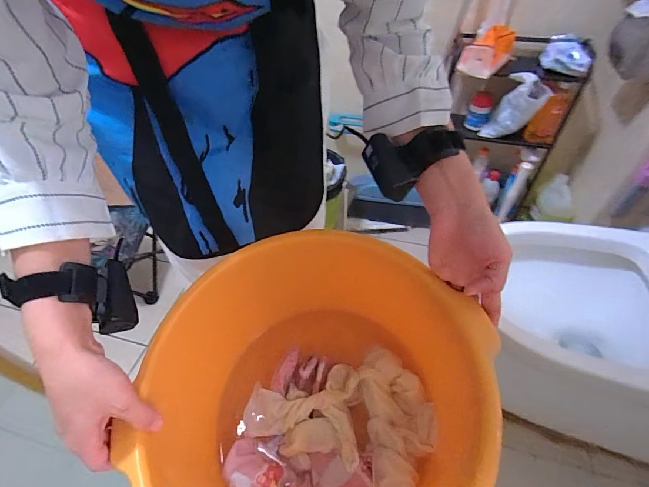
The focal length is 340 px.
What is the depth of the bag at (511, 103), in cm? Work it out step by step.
Endpoints: (531, 72), (495, 138)
Real span ≈ 22.1 cm
Span in pixels = √((531 − 495)² + (138 − 72)²) = 75 px
Distance from the camera = focal length × real span / span in pixels = 340 × 22.1 / 75 = 100.2 cm
